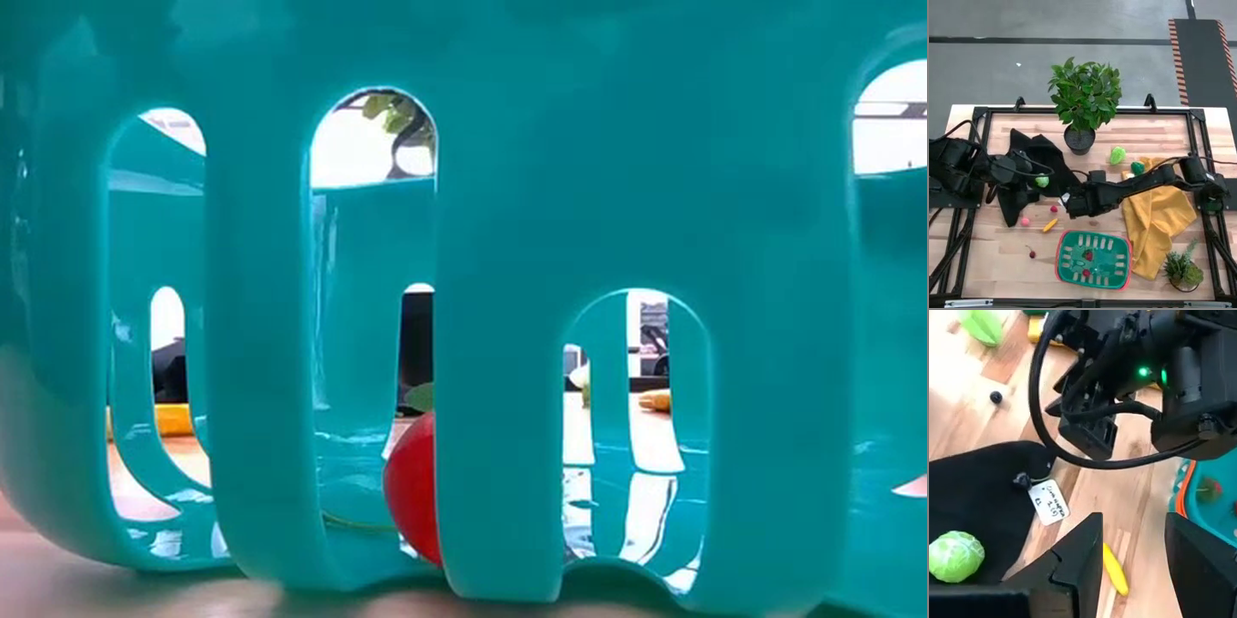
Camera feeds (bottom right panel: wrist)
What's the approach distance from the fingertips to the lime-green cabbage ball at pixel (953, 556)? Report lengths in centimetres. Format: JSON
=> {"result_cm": 14.0}
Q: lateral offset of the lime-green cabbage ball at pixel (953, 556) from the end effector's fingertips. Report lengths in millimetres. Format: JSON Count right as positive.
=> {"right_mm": -162}
